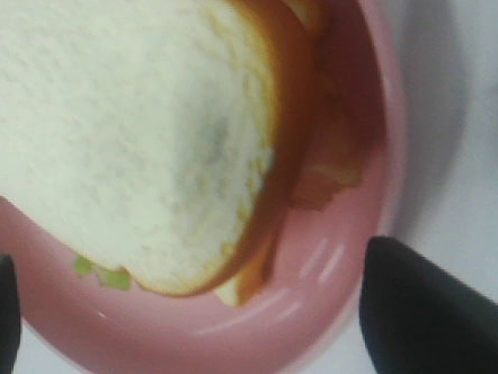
<question>How far is the pink plate near (x=150, y=344) laterally from where the fingertips are? Give it in centimeters. Answer in JSON. Positive means right.</question>
<answer>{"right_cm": -1.0}</answer>
<question>How far must the end effector move forward until its tips are level with the pink plate near (x=150, y=344)? Give it in centimeters. Answer in JSON.</question>
<answer>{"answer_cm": 8.5}</answer>
